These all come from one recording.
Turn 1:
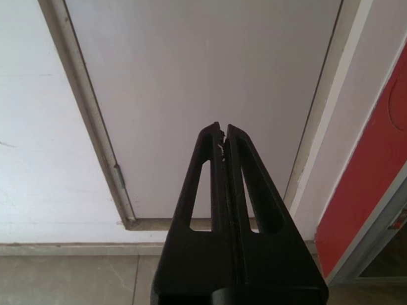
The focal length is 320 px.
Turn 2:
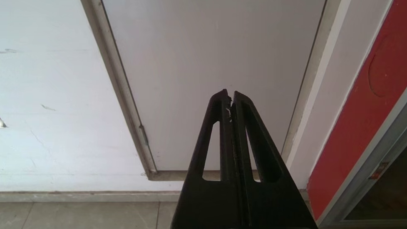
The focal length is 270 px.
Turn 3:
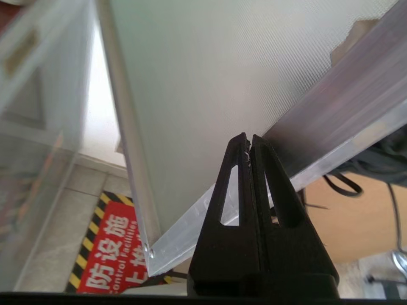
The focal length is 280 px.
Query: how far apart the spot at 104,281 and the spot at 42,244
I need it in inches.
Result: About 11.2 inches.
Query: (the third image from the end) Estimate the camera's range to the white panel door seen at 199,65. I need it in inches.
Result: I'd say 27.0 inches.
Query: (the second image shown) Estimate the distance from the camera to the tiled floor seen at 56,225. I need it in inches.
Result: Around 48.3 inches.
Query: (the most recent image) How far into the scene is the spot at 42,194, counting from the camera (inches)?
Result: Approximately 33.5 inches.
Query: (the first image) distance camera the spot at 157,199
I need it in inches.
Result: Depth: 41.8 inches.
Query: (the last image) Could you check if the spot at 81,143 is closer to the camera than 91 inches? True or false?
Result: True
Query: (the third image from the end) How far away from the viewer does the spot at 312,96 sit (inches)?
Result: That's 29.6 inches.
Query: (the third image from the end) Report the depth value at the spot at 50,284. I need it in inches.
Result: Roughly 47.2 inches.
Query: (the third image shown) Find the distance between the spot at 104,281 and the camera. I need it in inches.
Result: Approximately 45.4 inches.
